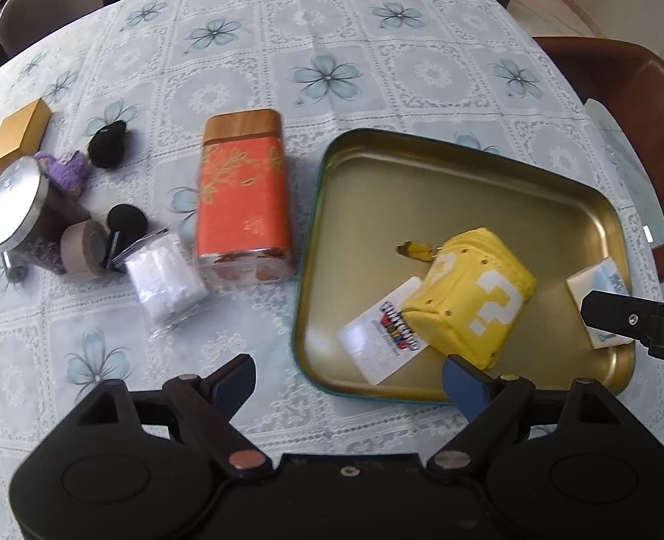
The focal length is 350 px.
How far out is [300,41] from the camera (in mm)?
351

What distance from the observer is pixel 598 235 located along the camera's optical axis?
28.9 centimetres

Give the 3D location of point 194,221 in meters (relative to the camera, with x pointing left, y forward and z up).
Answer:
(0.117, 0.279, 0.041)

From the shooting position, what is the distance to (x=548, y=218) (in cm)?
28.9

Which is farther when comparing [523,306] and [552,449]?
[523,306]

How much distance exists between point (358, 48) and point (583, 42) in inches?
22.47

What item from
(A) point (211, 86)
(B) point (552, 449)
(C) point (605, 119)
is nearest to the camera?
(B) point (552, 449)

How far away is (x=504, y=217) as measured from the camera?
28.6cm

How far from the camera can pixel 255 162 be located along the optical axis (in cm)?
22.5

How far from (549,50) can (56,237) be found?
84.3 centimetres

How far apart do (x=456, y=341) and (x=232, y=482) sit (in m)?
0.17

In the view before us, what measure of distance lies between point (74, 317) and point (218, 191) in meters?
0.18

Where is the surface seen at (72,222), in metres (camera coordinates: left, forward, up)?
(0.225, 0.240, 0.041)

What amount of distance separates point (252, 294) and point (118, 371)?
0.436ft

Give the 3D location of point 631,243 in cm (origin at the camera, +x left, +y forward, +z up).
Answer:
(-34.3, 29.2, 3.3)

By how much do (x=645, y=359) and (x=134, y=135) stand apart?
59.7 cm

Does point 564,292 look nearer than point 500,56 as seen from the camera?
Yes

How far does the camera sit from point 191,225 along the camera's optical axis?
27.8 cm

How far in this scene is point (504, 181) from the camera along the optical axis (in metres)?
0.29

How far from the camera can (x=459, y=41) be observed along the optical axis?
36.9 cm

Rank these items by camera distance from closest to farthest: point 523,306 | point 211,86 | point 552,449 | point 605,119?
point 552,449 → point 523,306 → point 211,86 → point 605,119

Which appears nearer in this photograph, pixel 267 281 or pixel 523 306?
pixel 523 306

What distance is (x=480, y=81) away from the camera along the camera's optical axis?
1.133ft
